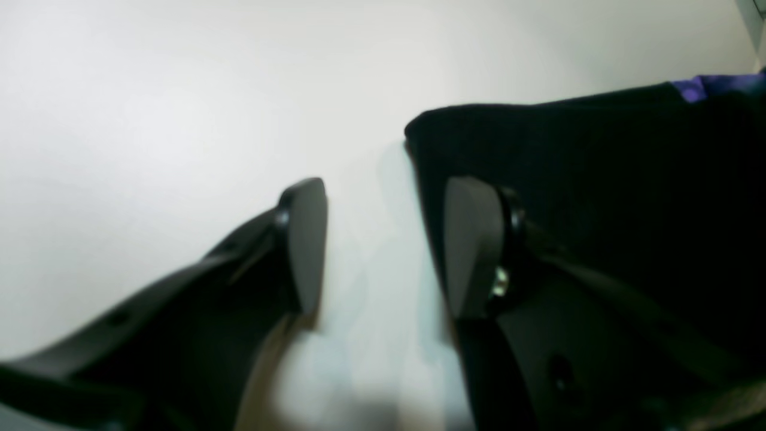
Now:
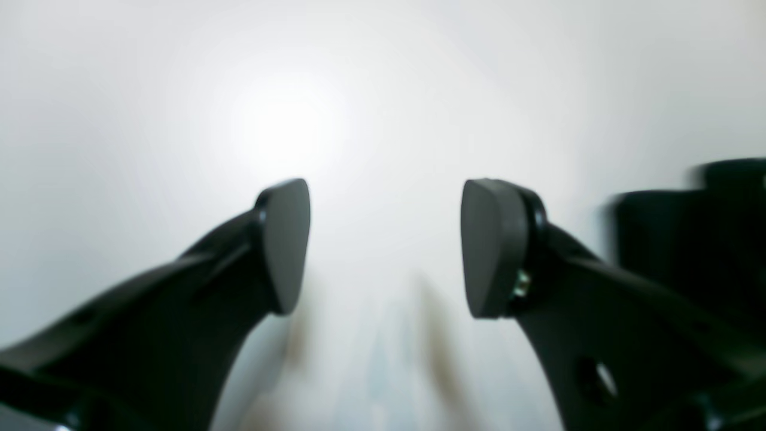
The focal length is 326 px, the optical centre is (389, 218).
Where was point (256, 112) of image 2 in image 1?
out of view
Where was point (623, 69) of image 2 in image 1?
out of view
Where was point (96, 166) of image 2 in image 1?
out of view
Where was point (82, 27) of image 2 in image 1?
out of view
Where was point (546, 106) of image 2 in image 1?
out of view
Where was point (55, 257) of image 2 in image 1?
out of view
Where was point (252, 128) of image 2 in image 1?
out of view
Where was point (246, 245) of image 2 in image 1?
on the gripper
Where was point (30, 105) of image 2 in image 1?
out of view
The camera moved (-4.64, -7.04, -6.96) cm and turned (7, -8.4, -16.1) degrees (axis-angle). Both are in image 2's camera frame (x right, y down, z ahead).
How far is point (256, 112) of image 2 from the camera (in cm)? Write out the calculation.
In image 1: out of view, so can't triangulate
Depth by eye ~ 17.3 cm
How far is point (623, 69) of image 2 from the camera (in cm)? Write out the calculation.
In image 1: out of view, so can't triangulate
Depth by eye ~ 24.8 cm
